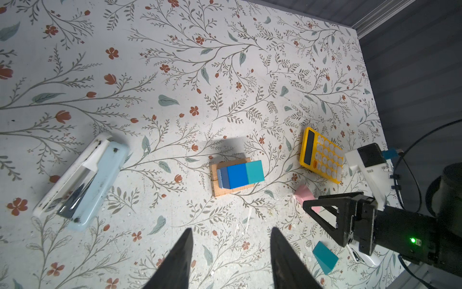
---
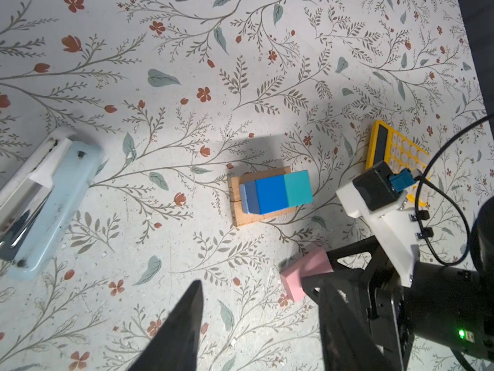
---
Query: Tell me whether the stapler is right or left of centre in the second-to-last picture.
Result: left
